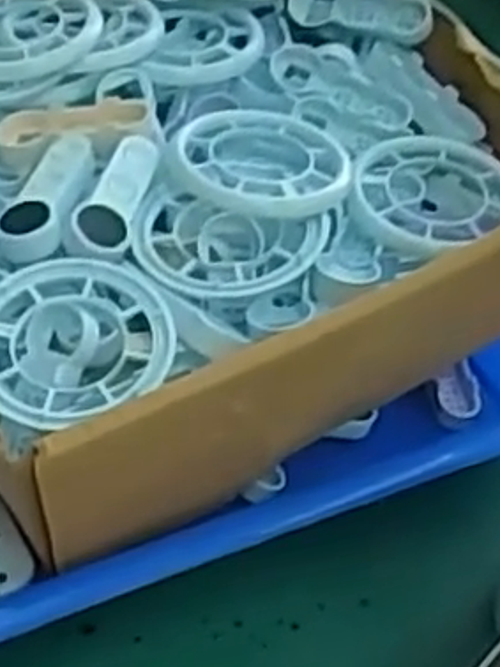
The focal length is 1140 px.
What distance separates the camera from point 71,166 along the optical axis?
1.155 ft

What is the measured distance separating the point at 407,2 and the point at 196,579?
0.206 m

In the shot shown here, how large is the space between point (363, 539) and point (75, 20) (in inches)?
7.77

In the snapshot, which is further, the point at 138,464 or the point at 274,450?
the point at 274,450

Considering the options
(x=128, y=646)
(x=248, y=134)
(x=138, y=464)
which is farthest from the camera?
(x=248, y=134)

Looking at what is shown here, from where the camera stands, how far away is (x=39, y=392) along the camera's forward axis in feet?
1.010

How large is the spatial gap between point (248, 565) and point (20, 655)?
0.246 ft

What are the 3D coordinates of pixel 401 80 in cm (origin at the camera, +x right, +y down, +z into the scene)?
(4.9, -8.3, 39.7)

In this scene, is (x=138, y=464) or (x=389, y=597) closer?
(x=138, y=464)

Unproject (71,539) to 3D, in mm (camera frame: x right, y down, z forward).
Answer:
(-50, 58, 313)

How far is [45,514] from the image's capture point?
300 mm

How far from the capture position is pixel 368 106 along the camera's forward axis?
15.67 inches

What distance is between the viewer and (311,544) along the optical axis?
1.154 ft

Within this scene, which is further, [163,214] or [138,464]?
[163,214]

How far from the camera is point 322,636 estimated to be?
35.0cm

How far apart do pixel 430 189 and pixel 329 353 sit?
0.099m

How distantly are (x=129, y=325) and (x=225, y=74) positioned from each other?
4.33 inches

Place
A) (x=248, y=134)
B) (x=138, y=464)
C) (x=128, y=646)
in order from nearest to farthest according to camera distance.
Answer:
(x=138, y=464) < (x=128, y=646) < (x=248, y=134)

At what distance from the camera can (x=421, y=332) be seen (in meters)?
0.336

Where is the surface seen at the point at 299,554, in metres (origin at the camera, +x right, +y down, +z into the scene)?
(0.015, 0.068, 0.351)

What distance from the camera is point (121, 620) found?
33.7 cm

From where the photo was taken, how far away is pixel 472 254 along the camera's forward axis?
0.319m

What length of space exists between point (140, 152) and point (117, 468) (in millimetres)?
108
